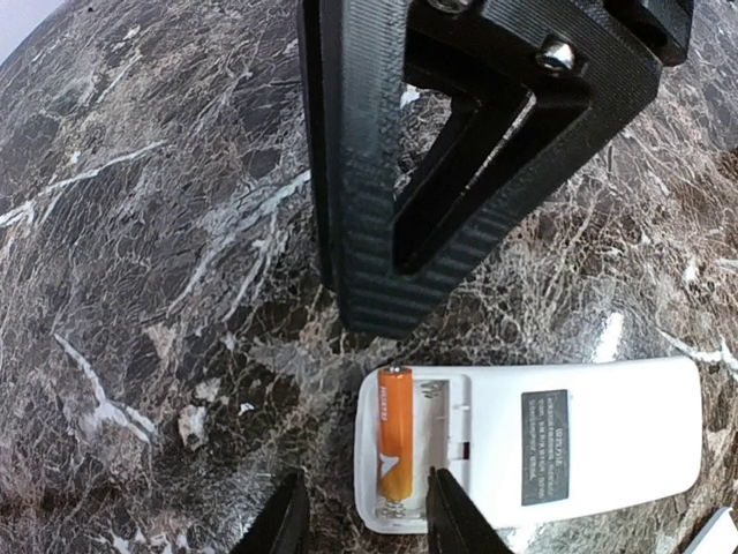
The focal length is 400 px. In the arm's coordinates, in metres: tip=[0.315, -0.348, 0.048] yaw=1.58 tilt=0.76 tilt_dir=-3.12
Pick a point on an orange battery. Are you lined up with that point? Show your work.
Orange battery: at (396, 380)
Spot straight below the gripper: (369, 475)
Offset right in the image ≈ 0.008 m
Offset up in the image ≈ 0.030 m
Image right, in the arm's axes = (cos(yaw), sin(yaw)) = (cos(1.58), sin(1.58)) = (-0.009, 1.000)
Image up, in the arm's axes = (-sin(yaw), cos(yaw)) = (-1.000, -0.009)
Move = offset right × image right + offset up × image up = 0.008 × (-0.009, 1.000) + 0.030 × (-1.000, -0.009) = (-0.030, 0.008) m
New position = tip + move = (0.315, -0.348) + (-0.030, 0.008) = (0.285, -0.340) m
Length of the move = √((-0.030)² + 0.008²) = 0.031 m
Lined up (within 0.02 m)? 0.031 ≥ 0.02, so no
